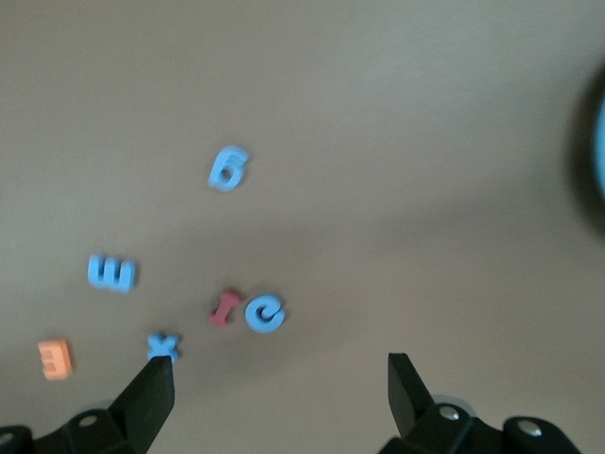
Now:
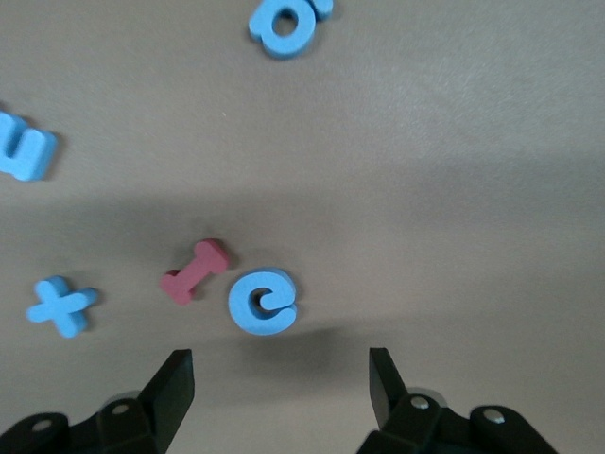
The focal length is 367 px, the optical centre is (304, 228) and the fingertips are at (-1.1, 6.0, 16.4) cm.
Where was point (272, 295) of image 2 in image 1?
[267, 308]
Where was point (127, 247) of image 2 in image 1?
[185, 306]
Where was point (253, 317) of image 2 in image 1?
[261, 323]
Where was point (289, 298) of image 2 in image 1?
[277, 306]
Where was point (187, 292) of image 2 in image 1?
[223, 321]
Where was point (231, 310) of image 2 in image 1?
[248, 323]
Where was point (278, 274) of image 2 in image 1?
[268, 295]
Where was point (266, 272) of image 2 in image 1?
[261, 297]
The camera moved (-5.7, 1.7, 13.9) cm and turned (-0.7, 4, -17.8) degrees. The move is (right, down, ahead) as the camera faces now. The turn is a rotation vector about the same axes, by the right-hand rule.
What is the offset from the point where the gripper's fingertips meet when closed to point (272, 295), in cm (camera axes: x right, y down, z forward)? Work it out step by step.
Match in image 1: (267, 308)
Lens distortion: small
Corrected for the turn = (267, 308) rotated by (0.7, -4, 17.8) degrees = (219, 285)
Parallax in x = 219 - 272 = -53 px
Pixels from centre = 219 - 304 = -85 px
Depth = (focal length * move right - pixels from centre * move ahead) / parallax = (367 * (-5.7) - (-85) * 13.9) / (-53) = (-2091.9 - (-1181.5)) / (-53) = -910.4 / (-53) = 17.2 cm
Right of the camera = (x - centre x) * depth / focal length = (272 - 304) * 17.2 / 367 = -1.5 cm
Down from the camera = (y - centre y) * depth / focal length = (295 - 228) * 17.2 / 367 = 3.1 cm
Offset = (right, down, depth) - fingertips = (-1.5, 3.1, 17.2) - (-1.1, 6.0, 16.4) = (-0.4, -2.9, 0.8) cm
Is that point where the fingertips would close? no
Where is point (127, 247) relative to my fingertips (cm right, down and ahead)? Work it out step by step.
Match in image 1: (185, 306)
Lens distortion: small, but there's too little parallax to triangulate reliably
Depth by eye ~ 17.4 cm
Right of the camera = (x - centre x) * depth / focal length = (127 - 304) * 17.4 / 367 = -8.4 cm
Down from the camera = (y - centre y) * depth / focal length = (247 - 228) * 17.4 / 367 = 0.9 cm
Offset = (right, down, depth) - fingertips = (-8.4, 0.9, 17.4) - (-1.1, 6.0, 16.4) = (-7.3, -5.1, 1.0) cm
Is that point where the fingertips would close? no
